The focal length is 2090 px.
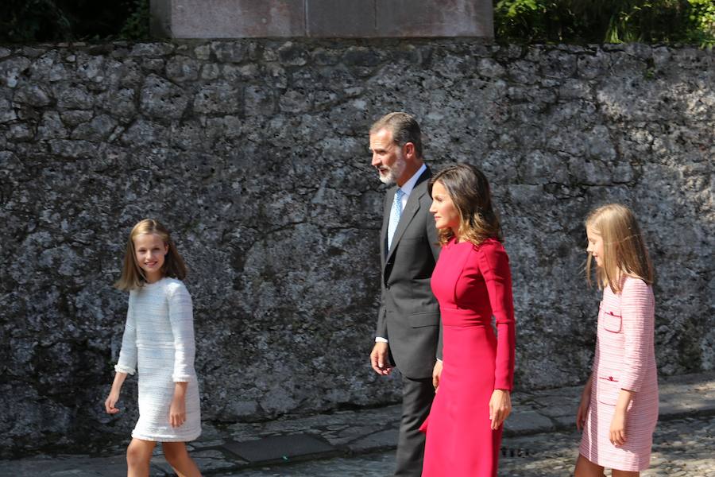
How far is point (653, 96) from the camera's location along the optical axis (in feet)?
45.1

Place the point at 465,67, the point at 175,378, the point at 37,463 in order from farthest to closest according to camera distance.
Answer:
the point at 465,67, the point at 37,463, the point at 175,378

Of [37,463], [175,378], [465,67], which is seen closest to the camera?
[175,378]

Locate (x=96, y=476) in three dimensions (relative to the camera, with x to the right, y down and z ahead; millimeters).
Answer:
(-1283, 1170, 10297)

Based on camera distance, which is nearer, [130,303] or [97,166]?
[130,303]

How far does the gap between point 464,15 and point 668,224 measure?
1986mm

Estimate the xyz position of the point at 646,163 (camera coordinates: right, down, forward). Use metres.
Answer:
(1.89, -0.49, 13.67)

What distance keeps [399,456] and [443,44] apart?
493 cm

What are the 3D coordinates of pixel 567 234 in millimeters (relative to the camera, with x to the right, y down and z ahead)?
(1337, -28, 13320)

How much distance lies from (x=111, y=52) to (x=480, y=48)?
2.59m

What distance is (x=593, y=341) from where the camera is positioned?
13453 millimetres

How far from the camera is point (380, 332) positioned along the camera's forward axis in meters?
9.10

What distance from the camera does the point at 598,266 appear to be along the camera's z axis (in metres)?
7.76

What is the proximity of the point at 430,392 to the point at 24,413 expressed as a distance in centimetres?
346

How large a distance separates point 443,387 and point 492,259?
585 millimetres

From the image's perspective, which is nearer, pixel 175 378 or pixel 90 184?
pixel 175 378

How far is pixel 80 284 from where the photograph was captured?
1152cm

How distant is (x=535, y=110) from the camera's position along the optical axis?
13.3m

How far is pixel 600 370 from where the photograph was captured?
303 inches

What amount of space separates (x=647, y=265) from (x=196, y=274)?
484 centimetres

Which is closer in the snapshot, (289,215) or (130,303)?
(130,303)

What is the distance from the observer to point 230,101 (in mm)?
12141

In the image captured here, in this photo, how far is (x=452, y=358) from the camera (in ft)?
25.0
